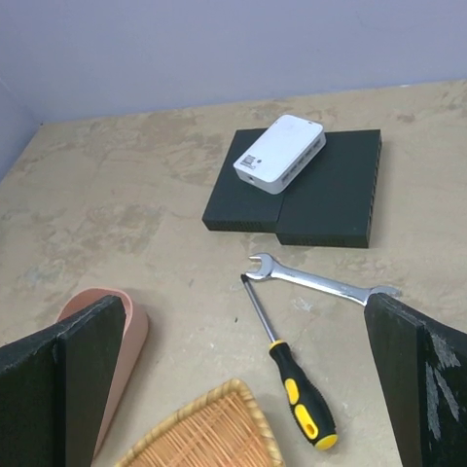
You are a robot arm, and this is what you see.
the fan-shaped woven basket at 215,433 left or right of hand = left
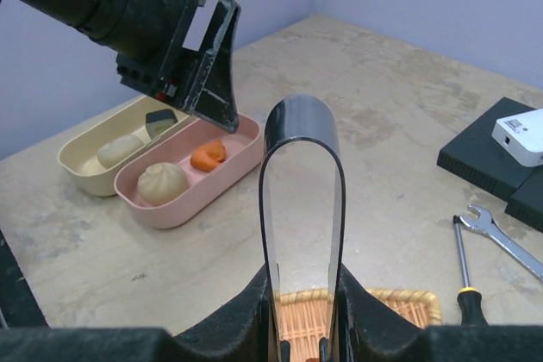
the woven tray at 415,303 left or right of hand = right
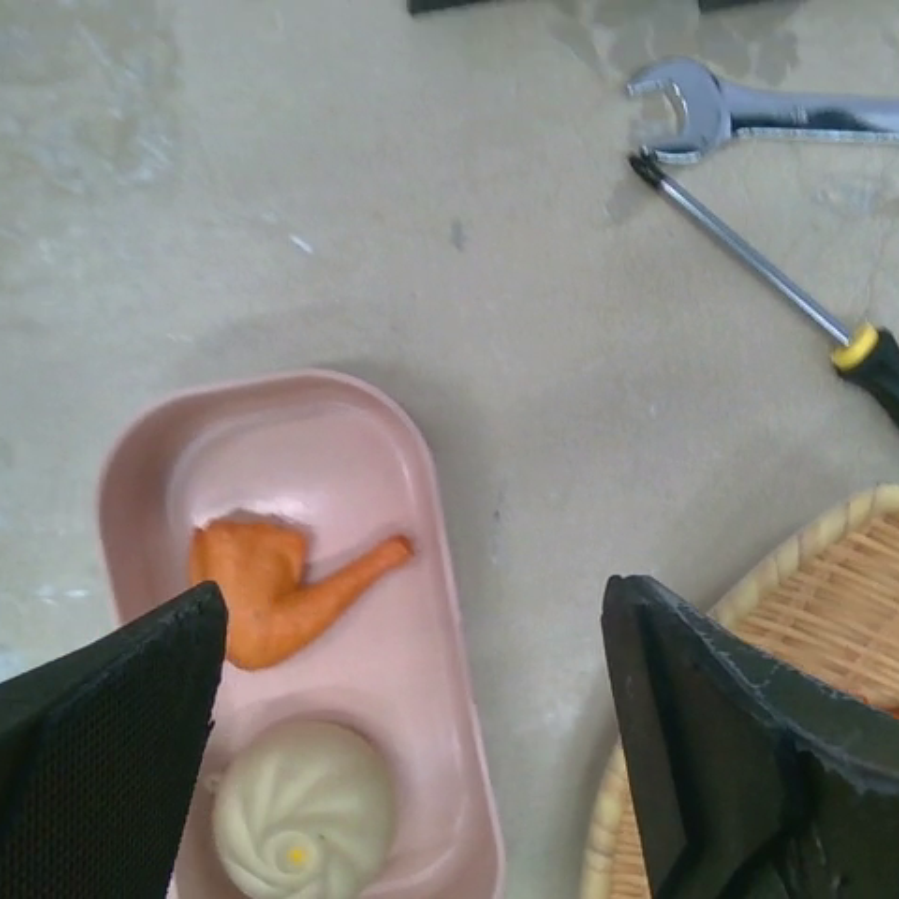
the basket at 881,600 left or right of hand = right
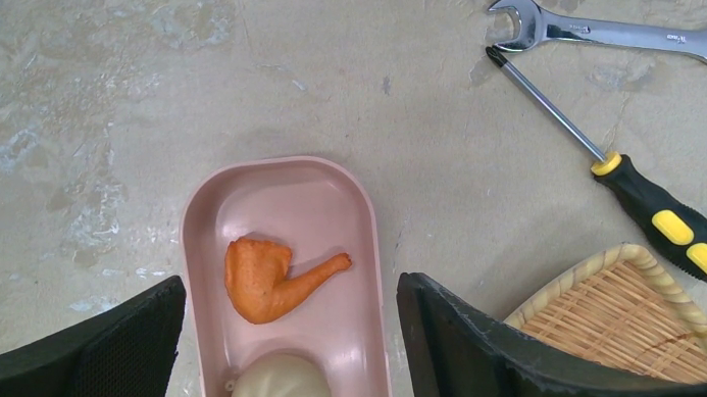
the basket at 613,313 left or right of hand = right
